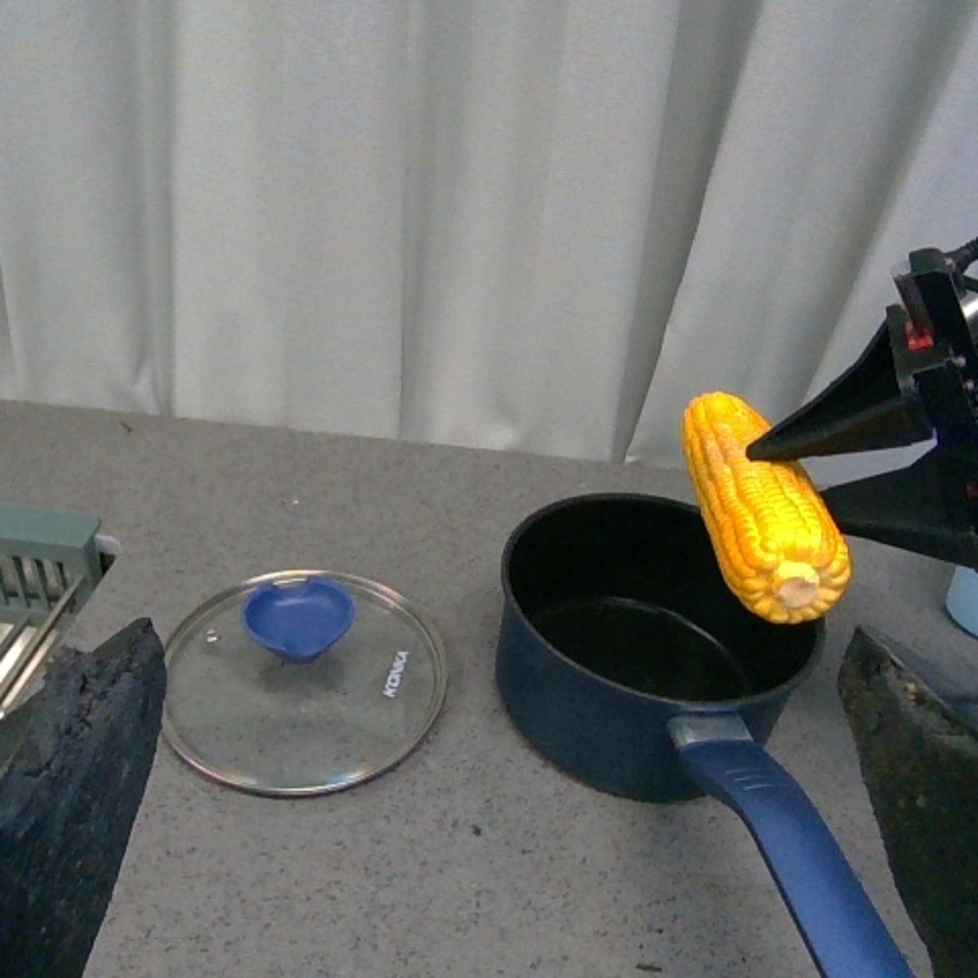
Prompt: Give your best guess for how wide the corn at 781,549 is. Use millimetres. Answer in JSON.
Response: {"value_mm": 45}

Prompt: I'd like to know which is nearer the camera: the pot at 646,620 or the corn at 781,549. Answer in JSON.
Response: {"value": "corn"}

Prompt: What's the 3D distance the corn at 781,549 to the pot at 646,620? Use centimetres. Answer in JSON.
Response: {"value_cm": 23.1}

